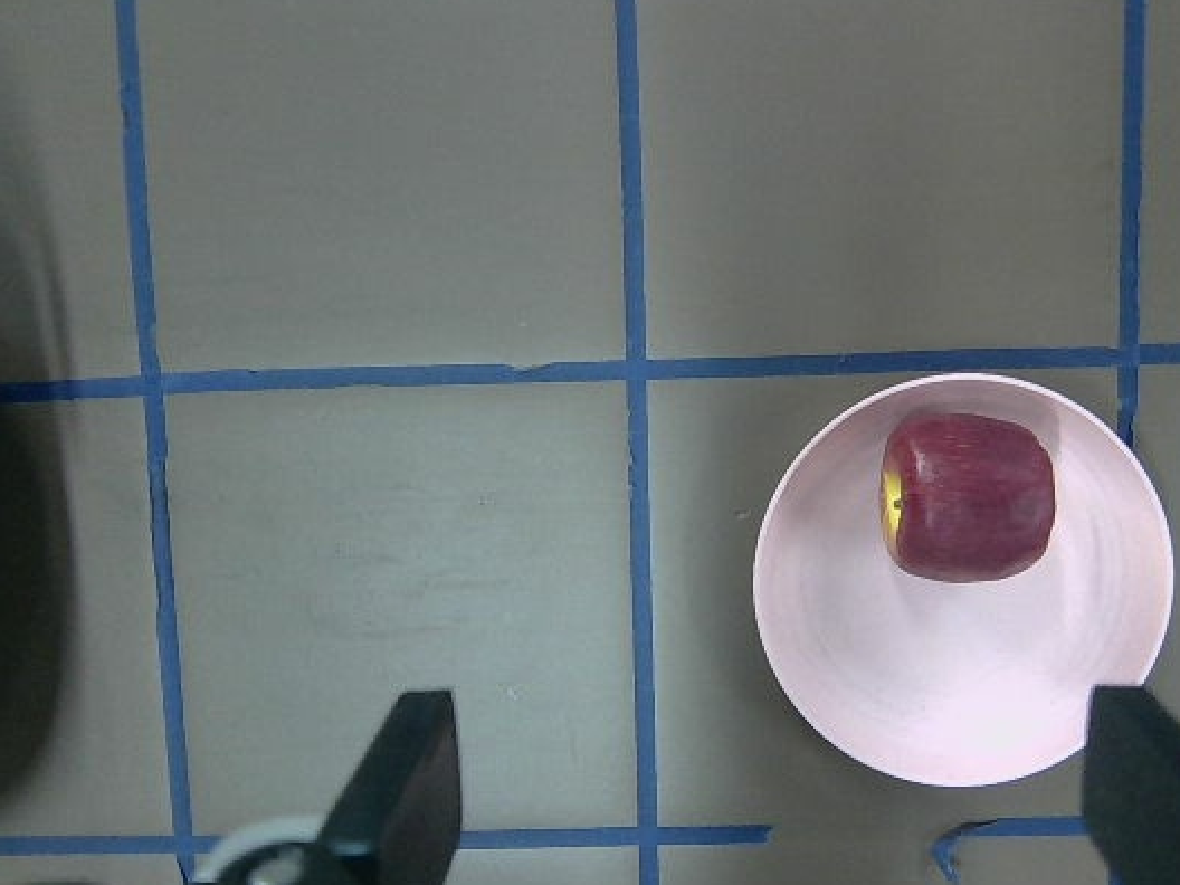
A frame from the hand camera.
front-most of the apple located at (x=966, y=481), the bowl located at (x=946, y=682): the apple
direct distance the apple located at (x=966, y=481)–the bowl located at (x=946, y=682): 12.9 cm
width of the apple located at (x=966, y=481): 7.3 cm
